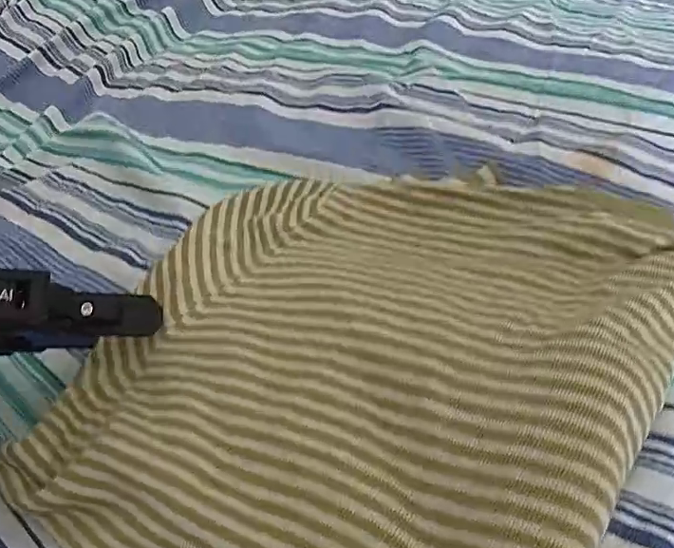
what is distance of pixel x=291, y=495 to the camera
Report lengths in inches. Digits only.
7.2
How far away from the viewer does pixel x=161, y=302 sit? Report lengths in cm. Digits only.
26.8
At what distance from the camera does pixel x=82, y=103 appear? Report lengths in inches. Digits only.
21.7
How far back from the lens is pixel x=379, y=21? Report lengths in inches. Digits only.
21.4
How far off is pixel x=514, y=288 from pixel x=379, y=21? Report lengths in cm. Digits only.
40.4
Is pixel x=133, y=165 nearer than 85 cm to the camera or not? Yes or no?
Yes
